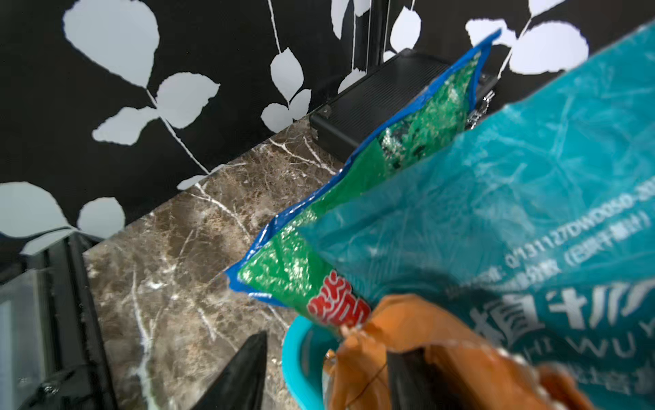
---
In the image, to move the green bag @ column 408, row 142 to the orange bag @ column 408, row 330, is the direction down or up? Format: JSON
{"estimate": "down"}
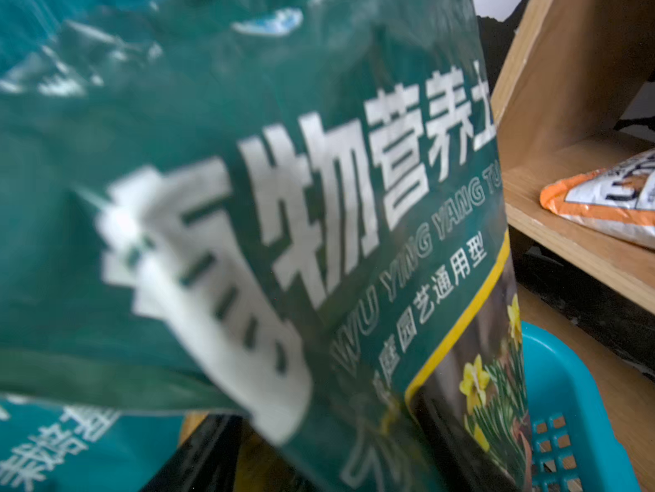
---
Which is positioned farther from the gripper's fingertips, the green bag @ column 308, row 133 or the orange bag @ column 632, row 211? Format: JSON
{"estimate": "orange bag"}
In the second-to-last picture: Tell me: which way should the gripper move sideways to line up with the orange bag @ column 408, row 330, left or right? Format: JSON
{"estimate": "right"}
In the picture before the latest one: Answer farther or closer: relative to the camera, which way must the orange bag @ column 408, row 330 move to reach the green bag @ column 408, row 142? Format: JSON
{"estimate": "farther"}
